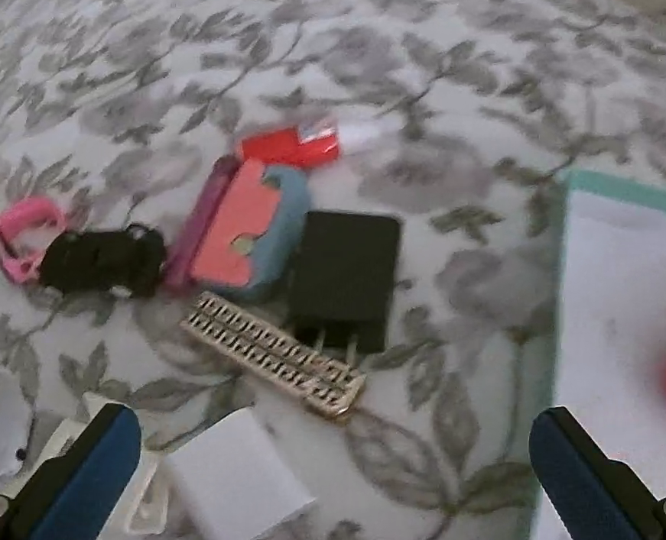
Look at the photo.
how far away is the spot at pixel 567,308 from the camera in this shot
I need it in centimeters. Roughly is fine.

Approx. 19 cm.

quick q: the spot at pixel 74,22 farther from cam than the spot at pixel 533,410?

Yes.

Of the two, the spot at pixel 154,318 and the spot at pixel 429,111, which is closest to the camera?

The spot at pixel 154,318.

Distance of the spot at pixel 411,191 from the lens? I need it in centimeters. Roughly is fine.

Approx. 24 cm.

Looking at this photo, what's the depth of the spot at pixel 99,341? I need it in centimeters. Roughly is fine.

Approx. 21 cm.

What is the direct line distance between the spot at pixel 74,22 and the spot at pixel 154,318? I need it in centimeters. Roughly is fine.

Approx. 42 cm.

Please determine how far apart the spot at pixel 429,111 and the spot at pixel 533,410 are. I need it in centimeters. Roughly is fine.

Approx. 18 cm.

